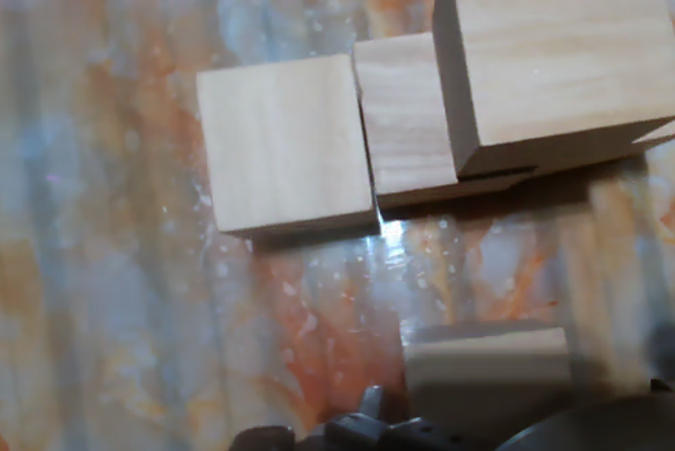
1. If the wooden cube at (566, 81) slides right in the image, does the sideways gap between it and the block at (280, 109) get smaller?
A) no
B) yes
A)
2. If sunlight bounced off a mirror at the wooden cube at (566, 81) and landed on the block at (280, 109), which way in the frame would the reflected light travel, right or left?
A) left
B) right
A)
